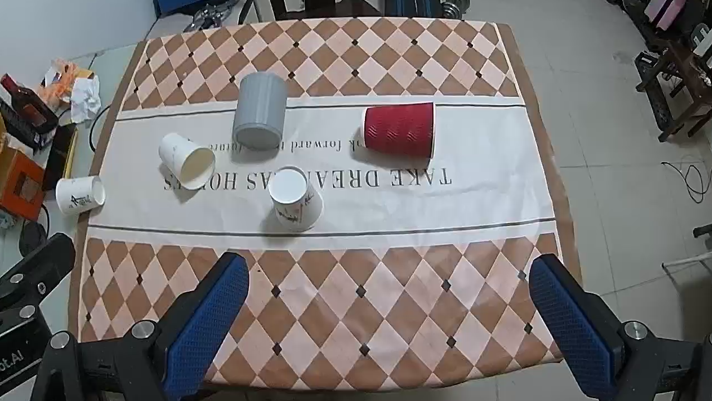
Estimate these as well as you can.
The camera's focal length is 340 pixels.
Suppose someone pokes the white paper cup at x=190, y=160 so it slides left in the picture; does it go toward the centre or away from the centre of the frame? away from the centre
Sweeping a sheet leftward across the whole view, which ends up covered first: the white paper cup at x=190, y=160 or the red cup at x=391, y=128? the red cup
